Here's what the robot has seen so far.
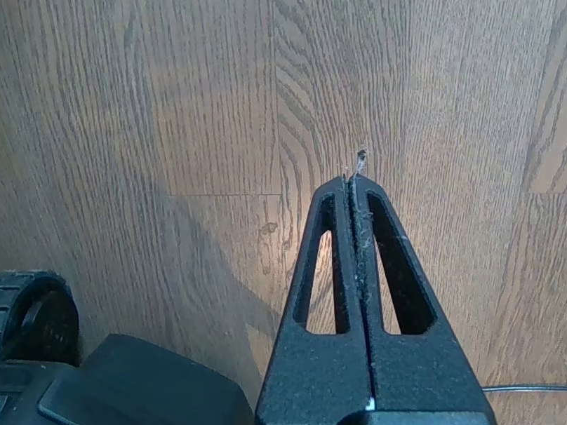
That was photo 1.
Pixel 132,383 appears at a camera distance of 46.1 cm.
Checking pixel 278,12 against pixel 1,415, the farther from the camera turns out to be pixel 278,12.
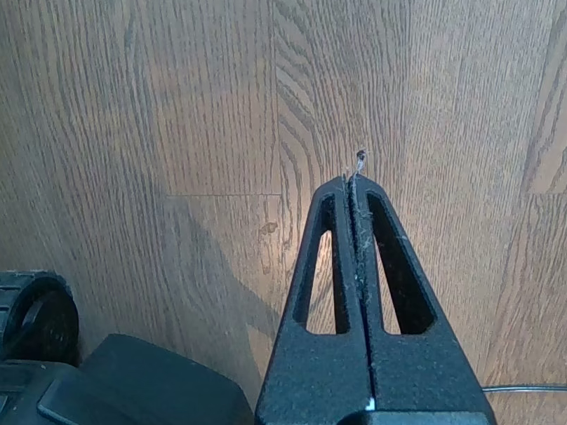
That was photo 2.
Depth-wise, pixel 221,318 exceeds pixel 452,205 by 9.0 cm.
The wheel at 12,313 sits 45.1 cm from the camera.
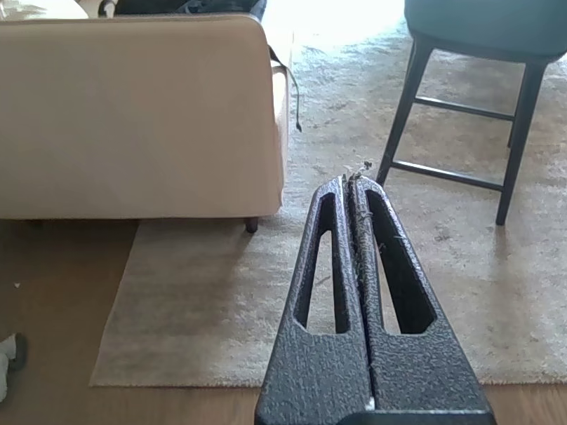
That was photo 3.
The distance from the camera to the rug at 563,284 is 114.8 cm.
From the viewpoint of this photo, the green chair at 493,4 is 87.7 cm away.
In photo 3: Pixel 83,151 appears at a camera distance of 103.0 cm.
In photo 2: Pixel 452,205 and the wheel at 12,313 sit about 45.1 cm from each other.
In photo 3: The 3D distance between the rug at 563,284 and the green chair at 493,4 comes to 73.8 cm.
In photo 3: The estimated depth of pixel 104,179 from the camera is 109.6 cm.
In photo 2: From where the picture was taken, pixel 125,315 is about 56.9 cm away.
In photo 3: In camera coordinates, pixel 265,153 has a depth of 101.9 cm.
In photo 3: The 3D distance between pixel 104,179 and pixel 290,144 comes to 66.3 cm.
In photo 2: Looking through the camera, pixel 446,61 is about 41.0 cm away.
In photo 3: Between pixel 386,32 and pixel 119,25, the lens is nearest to pixel 119,25.
